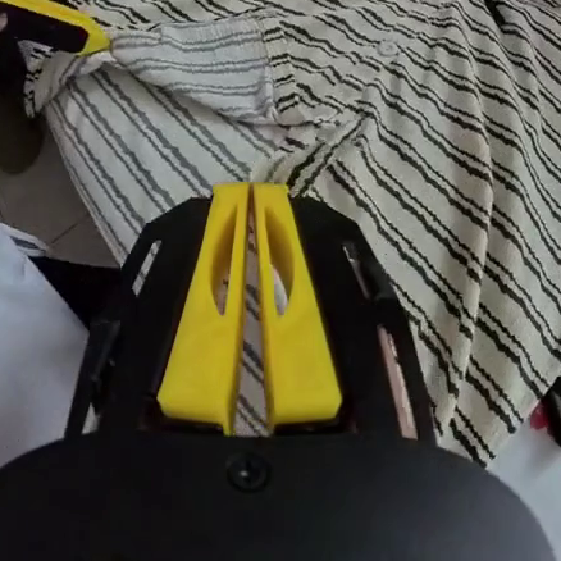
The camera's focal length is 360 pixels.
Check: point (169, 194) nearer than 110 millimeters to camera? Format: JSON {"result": false}
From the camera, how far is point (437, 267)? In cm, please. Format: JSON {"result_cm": 23.8}
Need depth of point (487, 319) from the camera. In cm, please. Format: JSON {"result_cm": 23.5}
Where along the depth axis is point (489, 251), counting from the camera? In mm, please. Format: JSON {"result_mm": 244}
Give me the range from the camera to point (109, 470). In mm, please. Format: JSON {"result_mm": 50}
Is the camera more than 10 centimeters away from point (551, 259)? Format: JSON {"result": true}
